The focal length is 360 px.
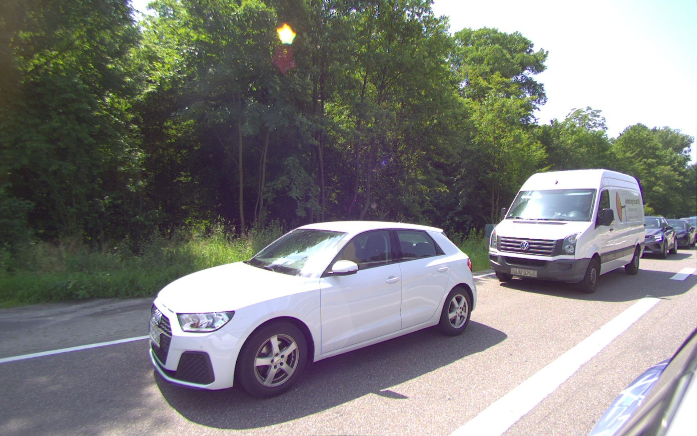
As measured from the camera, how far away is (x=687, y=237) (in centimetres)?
1715

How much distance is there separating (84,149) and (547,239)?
12.3 metres

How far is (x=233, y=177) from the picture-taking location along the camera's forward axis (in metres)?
16.5

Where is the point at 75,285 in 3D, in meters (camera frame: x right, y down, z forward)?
(-4.69, 1.20, 6.29)

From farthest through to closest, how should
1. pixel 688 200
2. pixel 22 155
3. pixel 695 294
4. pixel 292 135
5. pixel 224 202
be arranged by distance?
pixel 688 200 > pixel 224 202 > pixel 292 135 > pixel 22 155 > pixel 695 294

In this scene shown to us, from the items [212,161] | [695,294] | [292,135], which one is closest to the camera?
[695,294]

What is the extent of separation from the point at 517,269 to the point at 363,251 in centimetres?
462

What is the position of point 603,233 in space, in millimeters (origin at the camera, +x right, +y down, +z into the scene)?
(5320, 381, 7392)

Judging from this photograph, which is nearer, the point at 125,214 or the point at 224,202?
the point at 125,214

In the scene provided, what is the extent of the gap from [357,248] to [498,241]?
16.8 ft

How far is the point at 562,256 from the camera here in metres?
6.90

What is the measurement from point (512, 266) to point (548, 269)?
70 cm

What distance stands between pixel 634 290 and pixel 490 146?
90.0 feet

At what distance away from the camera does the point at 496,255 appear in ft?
26.0

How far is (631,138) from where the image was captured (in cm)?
5405

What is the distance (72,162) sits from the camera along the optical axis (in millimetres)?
9032

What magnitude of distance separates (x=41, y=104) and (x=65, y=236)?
140 inches

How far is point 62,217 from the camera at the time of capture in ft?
33.4

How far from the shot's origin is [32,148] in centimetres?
836

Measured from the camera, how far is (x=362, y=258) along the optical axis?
4385mm

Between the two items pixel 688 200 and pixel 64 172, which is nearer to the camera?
pixel 64 172

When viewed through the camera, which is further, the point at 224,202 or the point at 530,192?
the point at 224,202

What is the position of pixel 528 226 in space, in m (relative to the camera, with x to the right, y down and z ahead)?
(3.89, 0.26, 7.61)
